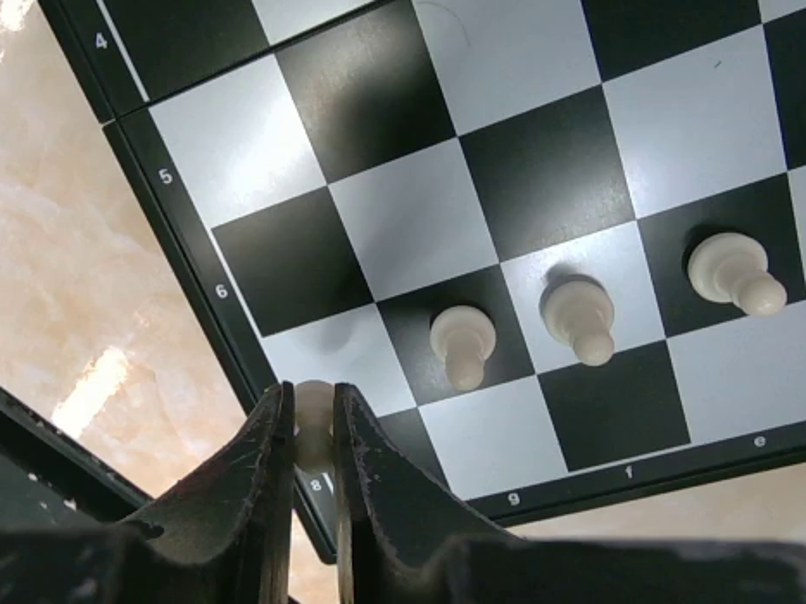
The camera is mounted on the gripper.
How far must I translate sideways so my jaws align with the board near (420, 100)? Right: 2.3cm.
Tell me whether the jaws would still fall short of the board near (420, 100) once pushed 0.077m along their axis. No.
